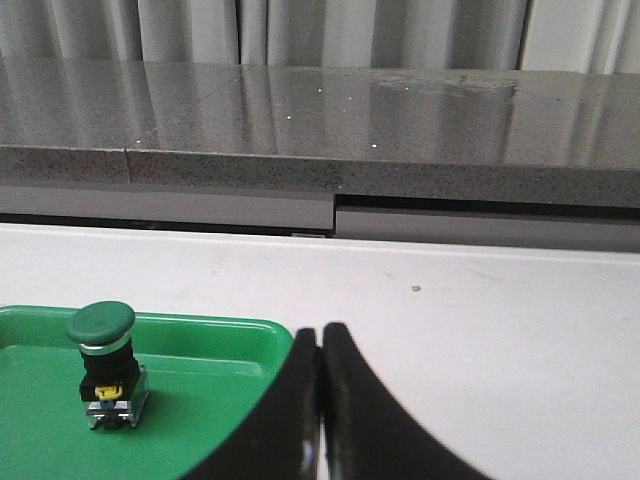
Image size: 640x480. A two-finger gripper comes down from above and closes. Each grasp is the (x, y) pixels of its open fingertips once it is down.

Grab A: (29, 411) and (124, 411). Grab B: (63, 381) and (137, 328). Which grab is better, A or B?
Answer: B

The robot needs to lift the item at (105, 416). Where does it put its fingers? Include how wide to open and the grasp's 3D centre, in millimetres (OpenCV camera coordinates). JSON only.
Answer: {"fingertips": [[55, 374], [159, 343]], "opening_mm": 61, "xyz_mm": [-129, 81, 309]}

